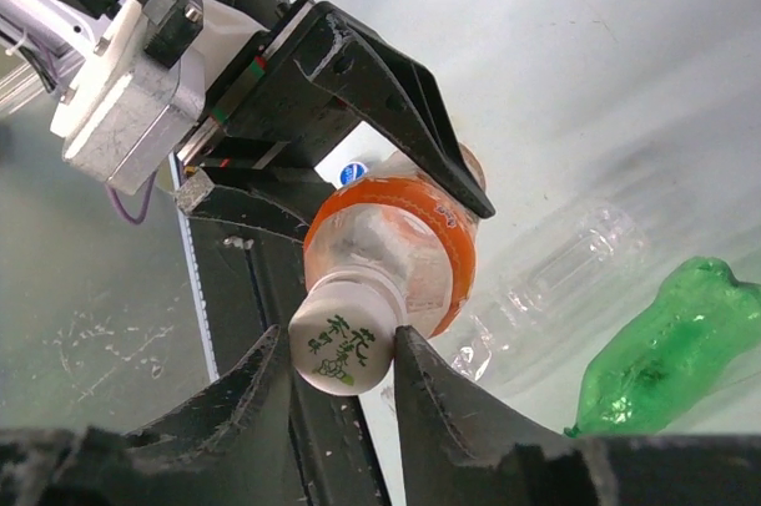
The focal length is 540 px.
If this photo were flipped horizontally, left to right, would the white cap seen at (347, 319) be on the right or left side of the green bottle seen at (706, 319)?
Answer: Right
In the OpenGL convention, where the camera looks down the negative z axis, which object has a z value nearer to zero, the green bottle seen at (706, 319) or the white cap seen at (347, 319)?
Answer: The white cap
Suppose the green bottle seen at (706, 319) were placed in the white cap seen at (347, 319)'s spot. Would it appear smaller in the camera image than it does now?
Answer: No
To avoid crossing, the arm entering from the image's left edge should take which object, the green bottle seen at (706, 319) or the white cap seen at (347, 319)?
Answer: The white cap
